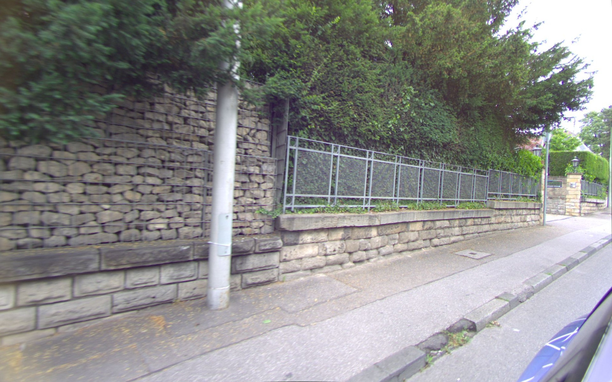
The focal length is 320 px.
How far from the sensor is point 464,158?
8.08 metres

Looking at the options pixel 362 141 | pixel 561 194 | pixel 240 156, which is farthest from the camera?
pixel 561 194

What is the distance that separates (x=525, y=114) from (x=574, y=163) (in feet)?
36.5

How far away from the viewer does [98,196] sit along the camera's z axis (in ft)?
10.1

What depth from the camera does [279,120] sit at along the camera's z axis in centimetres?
460

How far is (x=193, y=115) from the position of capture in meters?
3.83

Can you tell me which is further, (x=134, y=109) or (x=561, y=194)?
(x=561, y=194)

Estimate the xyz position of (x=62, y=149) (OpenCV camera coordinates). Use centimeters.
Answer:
(-222, -34, 294)

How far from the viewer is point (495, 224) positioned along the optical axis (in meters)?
8.85

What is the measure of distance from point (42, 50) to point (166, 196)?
1735 millimetres

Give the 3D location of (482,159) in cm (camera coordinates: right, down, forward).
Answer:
(489, -73, 857)

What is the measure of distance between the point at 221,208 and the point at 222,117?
92cm

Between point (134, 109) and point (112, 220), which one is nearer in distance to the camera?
point (112, 220)

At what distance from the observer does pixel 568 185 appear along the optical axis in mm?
16167

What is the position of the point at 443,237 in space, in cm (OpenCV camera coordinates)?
(317, 109, 706)

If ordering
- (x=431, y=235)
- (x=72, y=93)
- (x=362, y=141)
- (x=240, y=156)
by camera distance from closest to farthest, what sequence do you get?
(x=72, y=93)
(x=240, y=156)
(x=362, y=141)
(x=431, y=235)

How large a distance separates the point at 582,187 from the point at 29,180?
68.2ft

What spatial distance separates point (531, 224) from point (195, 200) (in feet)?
38.0

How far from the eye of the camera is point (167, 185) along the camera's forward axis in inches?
136

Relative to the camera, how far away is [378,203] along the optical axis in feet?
18.7

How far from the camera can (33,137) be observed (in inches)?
86.7

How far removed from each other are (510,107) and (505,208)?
2831mm

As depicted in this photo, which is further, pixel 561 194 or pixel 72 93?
pixel 561 194
